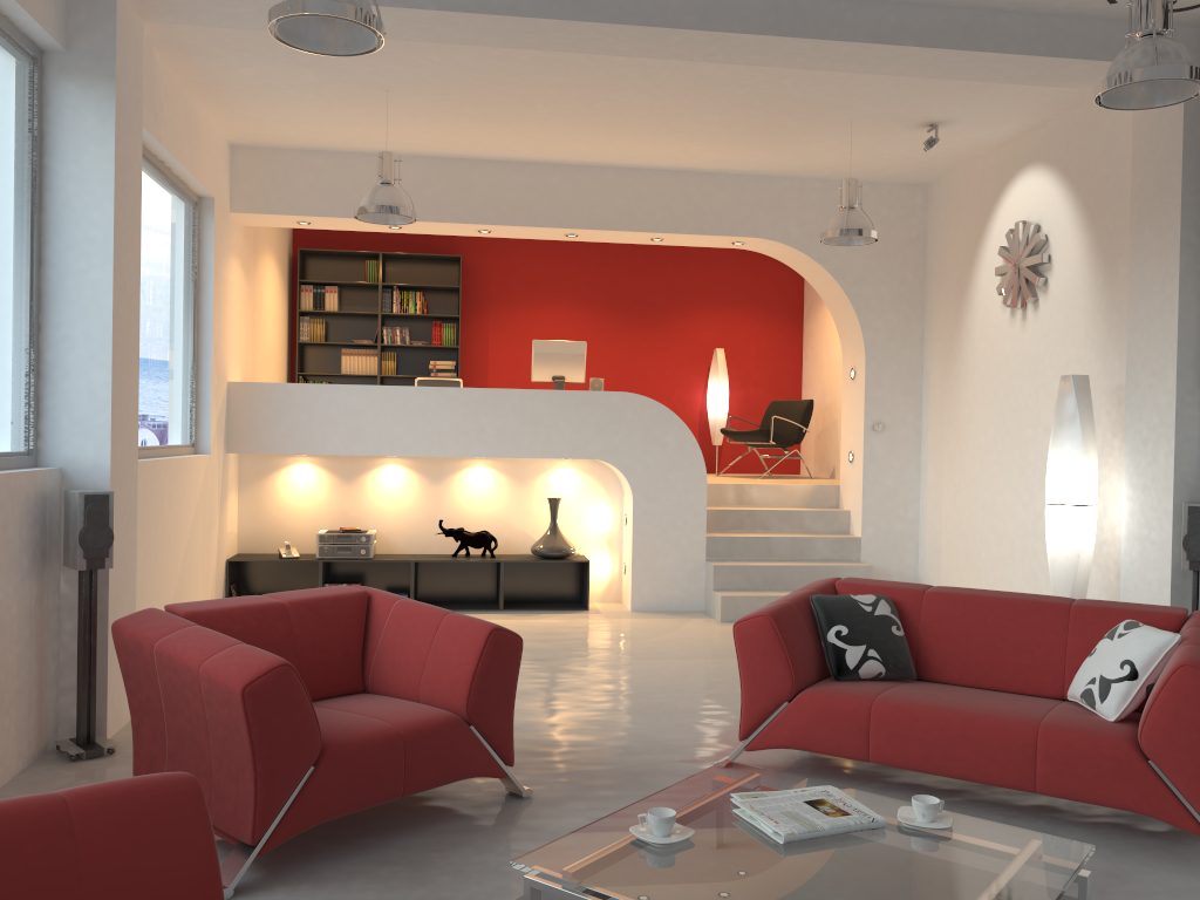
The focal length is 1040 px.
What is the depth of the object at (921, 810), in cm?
297.9
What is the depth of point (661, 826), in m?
2.80
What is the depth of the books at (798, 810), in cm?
300.0
